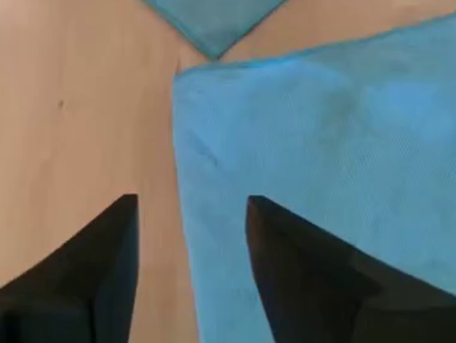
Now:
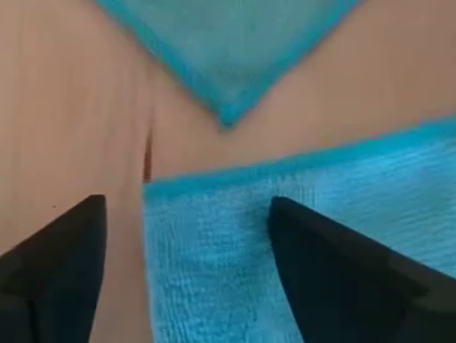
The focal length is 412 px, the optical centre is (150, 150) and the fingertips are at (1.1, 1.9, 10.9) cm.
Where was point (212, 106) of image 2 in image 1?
[206, 54]
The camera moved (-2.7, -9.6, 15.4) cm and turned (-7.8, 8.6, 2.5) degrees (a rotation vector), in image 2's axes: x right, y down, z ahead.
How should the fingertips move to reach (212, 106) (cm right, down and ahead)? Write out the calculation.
Same point in image 1: (206, 54)
Lens distortion: small
Corrected for the turn = (206, 54) rotated by (7.8, -8.6, -2.5) degrees = (139, -8)
Parallax in y = -8 - 106 = -114 px
Pixels from centre = -8 - 150 = -158 px
Depth = (focal length · move down - pixels from centre · move ahead) / parallax = (412 · (-9.6) - (-158) · 15.4) / (-114) = (-3955.2 - (-2433.2)) / (-114) = -1522 / (-114) = 13.4 cm
Right of the camera = (x - centre x) · depth / focal length = (212 - 150) · 13.4 / 412 = 2.0 cm
Down from the camera = (y - centre y) · depth / focal length = (106 - 150) · 13.4 / 412 = -1.4 cm
From the fingertips = (right, down, depth) - fingertips = (2.0, -1.4, 13.4) - (1.1, 1.9, 10.9) = (0.9, -3.3, 2.5) cm
Is that point where the fingertips would close? no
